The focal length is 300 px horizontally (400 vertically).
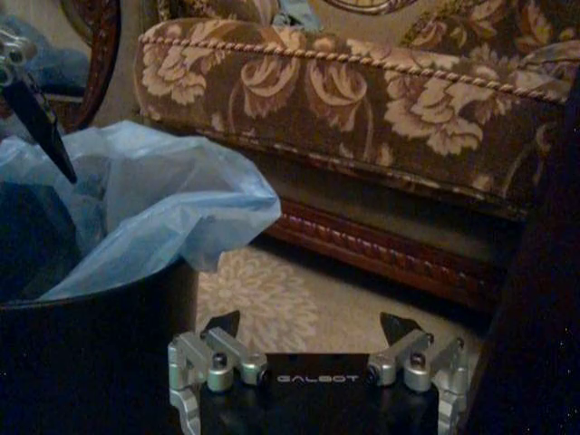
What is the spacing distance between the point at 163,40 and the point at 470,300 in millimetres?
889

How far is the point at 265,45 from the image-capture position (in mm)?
668

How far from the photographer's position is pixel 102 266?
0.218 metres

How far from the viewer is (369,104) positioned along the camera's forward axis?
2.007 ft

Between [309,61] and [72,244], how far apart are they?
0.508 meters

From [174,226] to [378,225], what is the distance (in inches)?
23.72

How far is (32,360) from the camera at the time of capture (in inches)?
7.31

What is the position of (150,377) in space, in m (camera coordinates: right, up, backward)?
(-0.115, -0.094, -0.237)

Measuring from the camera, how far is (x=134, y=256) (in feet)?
0.731

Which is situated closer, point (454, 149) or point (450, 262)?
point (454, 149)

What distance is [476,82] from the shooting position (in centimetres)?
56.7

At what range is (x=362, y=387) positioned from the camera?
12.5 cm

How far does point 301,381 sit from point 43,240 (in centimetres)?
32.7

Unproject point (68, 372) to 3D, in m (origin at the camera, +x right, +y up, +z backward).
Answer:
(-0.151, -0.075, -0.196)

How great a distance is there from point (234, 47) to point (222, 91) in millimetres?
81

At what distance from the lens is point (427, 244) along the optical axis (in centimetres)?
71.7

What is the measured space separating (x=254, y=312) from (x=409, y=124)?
0.454 m

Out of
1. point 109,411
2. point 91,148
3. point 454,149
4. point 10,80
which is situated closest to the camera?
point 10,80

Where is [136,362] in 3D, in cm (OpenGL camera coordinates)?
(-11.9, -7.9, -22.3)

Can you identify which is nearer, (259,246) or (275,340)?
(275,340)

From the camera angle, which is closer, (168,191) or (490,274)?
(168,191)

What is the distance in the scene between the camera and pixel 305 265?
35.17 inches

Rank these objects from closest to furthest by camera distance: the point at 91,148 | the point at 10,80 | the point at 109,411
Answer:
the point at 10,80
the point at 109,411
the point at 91,148
